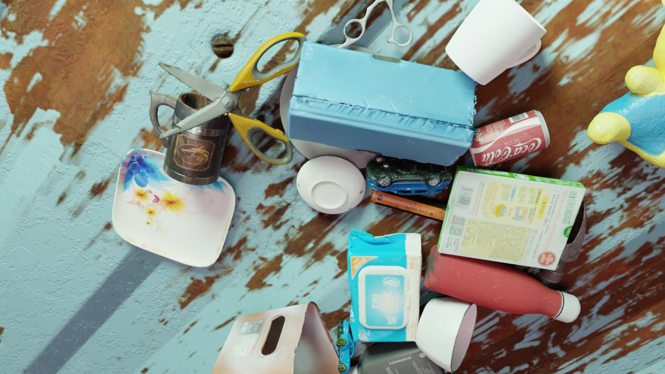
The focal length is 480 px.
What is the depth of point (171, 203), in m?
0.757
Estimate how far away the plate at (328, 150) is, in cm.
66.1
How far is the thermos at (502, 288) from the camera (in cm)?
72.7
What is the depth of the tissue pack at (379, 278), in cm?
76.0
